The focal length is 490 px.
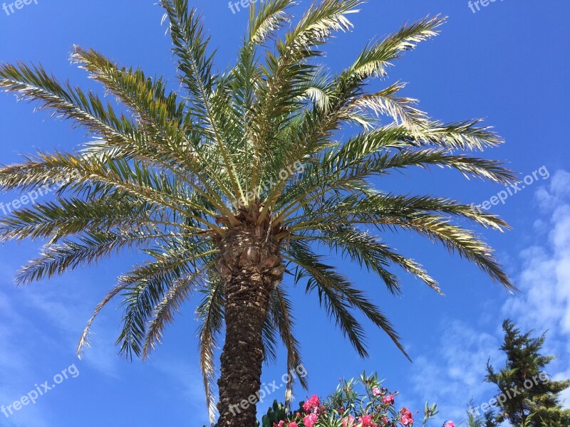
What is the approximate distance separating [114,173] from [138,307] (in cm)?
354

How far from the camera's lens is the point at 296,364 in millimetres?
10789

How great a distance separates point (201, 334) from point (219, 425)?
13.9 ft

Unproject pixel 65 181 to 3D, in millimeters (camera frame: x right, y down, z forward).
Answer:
(-3348, -494, 7508)

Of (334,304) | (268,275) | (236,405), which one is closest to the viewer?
(236,405)

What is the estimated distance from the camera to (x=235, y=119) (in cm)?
845

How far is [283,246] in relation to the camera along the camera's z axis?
9219 millimetres

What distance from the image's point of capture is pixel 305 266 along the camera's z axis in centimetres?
966

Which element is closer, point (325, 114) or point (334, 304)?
point (325, 114)

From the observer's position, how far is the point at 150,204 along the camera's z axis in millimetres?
8578

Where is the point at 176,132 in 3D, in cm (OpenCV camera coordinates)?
(-167, -125, 757)

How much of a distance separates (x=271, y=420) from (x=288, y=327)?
2.75 meters

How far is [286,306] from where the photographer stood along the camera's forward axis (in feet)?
36.0

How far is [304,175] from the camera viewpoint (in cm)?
882

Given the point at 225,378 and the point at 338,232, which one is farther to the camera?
the point at 338,232

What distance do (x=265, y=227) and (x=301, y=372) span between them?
13.4ft

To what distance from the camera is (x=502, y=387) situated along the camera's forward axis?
51.3 feet

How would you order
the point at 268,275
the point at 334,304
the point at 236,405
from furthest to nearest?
the point at 334,304 → the point at 268,275 → the point at 236,405

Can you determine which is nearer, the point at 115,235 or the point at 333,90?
the point at 333,90

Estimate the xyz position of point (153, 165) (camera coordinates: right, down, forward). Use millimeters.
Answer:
(-2150, -787, 8062)

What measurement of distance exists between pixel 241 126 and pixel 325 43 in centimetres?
218

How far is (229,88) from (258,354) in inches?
191

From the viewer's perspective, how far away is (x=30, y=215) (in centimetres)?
802
